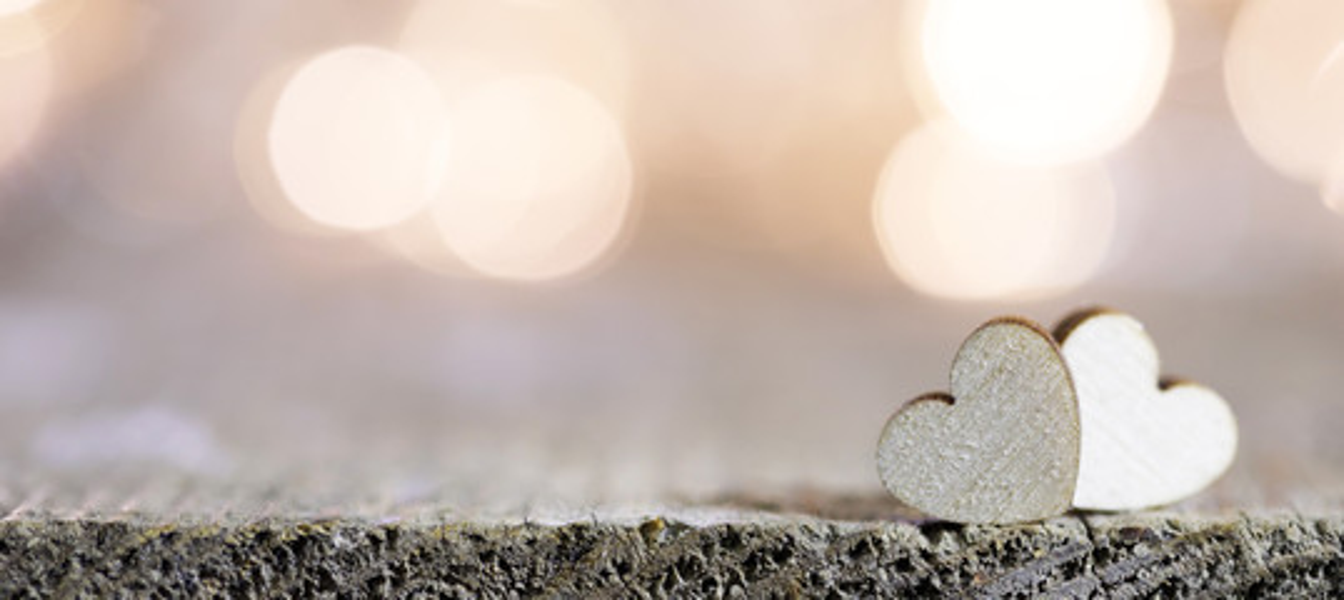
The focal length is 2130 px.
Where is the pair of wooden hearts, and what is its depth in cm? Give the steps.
Location: (1055, 426)
Endpoints: (878, 446), (1230, 411)
Apparent size = sqrt((1230 - 878)^2 + (446 - 411)^2) = 354 px
Physical size ≈ 3.4 cm
Depth = focal length * physical size / apparent size = 2130 * 3.4 / 354 = 20.5 cm
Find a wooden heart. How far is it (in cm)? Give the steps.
Location: (990, 433)
Endpoints: (920, 508), (1060, 356)
Apparent size = sqrt((1060 - 920)^2 + (508 - 356)^2) = 207 px
Physical size ≈ 2.0 cm
Depth = focal length * physical size / apparent size = 2130 * 2.0 / 207 = 20.6 cm
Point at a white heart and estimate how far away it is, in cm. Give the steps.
Location: (1140, 418)
Endpoints: (1077, 313), (1182, 496)
Apparent size = sqrt((1182 - 1077)^2 + (496 - 313)^2) = 211 px
Physical size ≈ 2.1 cm
Depth = focal length * physical size / apparent size = 2130 * 2.1 / 211 = 21.2 cm
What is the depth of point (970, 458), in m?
0.21
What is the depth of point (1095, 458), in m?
0.21
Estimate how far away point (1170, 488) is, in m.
0.21
